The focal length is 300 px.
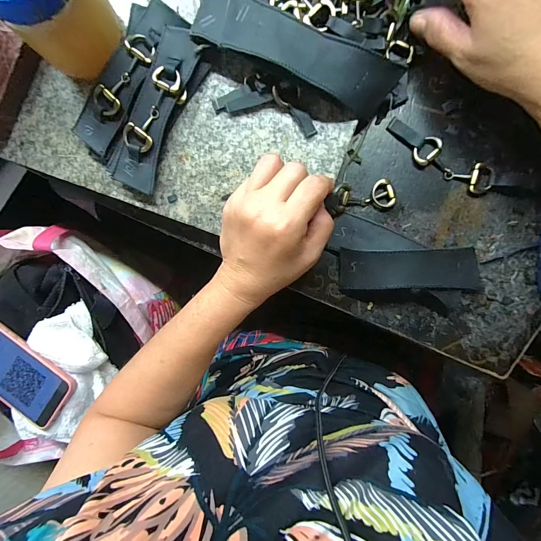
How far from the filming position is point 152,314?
16.70 inches

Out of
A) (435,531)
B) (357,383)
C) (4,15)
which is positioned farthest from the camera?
(357,383)

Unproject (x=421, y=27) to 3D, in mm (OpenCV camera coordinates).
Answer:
(116, -187, 255)

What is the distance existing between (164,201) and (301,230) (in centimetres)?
14.3

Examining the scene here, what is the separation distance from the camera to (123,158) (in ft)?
0.90

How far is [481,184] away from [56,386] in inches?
20.35

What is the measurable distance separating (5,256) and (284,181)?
1.358 feet

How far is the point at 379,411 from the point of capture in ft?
1.06

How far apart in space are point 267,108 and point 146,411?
30.5cm

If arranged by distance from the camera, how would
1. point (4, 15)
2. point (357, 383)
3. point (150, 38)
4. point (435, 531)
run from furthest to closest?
point (357, 383) > point (150, 38) > point (4, 15) > point (435, 531)

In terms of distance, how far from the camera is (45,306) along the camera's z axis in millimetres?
363

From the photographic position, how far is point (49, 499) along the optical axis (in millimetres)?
190

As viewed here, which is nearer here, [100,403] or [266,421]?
[266,421]

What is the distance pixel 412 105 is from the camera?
0.946 feet

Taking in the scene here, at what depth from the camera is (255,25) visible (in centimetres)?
24.8

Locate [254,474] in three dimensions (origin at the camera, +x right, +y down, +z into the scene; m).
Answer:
(-0.013, 0.158, 0.222)

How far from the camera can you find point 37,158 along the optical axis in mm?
291

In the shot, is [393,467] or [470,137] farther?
[470,137]

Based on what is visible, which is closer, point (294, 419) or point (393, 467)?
point (393, 467)

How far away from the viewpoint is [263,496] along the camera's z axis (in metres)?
0.20

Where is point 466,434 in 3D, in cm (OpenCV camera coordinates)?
(47.2, 40.0, 73.7)

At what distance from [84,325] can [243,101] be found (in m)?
0.32

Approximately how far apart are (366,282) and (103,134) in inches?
10.88
